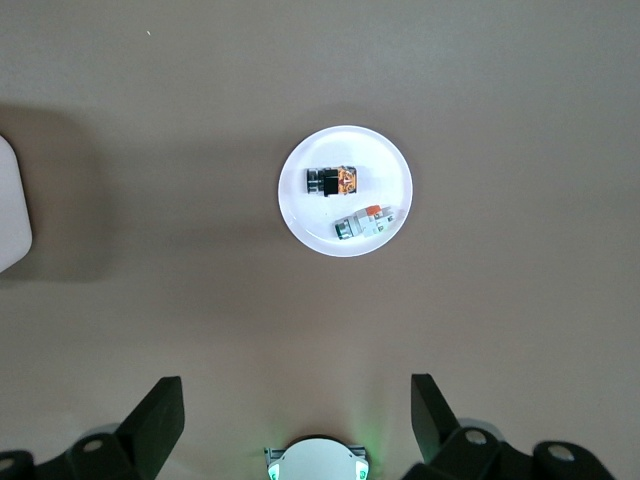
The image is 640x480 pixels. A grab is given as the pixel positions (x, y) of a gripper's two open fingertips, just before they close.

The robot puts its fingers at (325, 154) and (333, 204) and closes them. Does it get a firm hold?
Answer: Yes

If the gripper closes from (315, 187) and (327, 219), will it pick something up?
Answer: No

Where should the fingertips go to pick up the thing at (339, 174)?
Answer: [[330, 159], [333, 199]]

